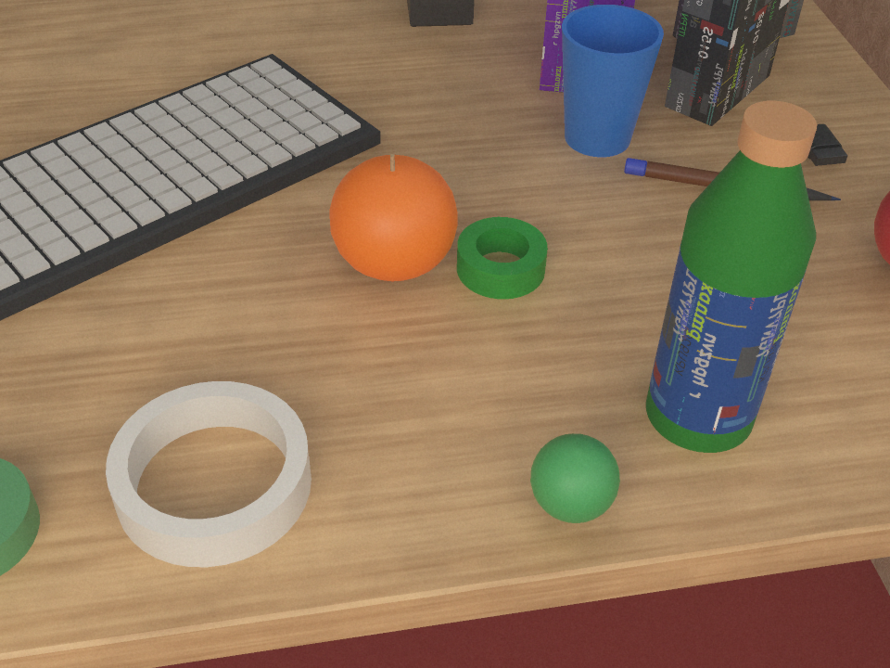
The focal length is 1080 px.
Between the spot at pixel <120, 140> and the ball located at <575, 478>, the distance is 15.9 inches.
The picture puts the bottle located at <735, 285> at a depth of 18.9 inches.
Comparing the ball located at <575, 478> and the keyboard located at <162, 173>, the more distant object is the keyboard.
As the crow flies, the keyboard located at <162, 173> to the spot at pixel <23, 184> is 3.4 inches.
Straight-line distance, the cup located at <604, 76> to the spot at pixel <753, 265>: 10.3 inches.
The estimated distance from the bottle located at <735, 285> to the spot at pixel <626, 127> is 10.9 inches.
